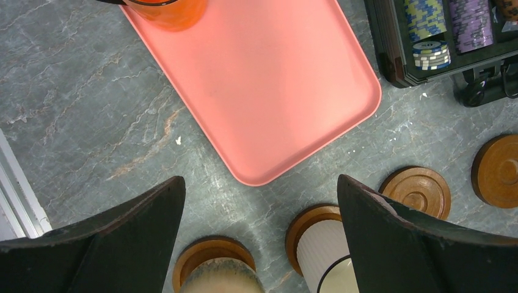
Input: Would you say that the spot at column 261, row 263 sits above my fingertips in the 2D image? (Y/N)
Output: N
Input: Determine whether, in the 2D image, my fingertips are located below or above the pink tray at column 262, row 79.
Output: below
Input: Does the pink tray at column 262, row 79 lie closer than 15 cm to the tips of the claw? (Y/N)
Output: N
